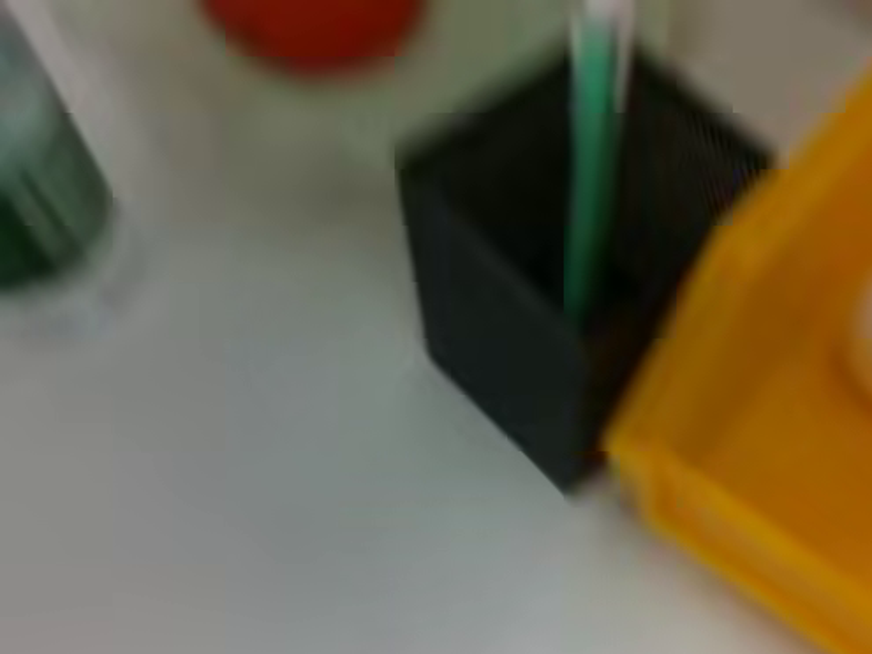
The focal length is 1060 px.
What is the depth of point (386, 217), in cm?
40.1
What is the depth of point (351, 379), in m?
0.37
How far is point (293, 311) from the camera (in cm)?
38.2
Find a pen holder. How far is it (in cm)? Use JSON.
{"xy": [506, 339], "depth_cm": 30.1}
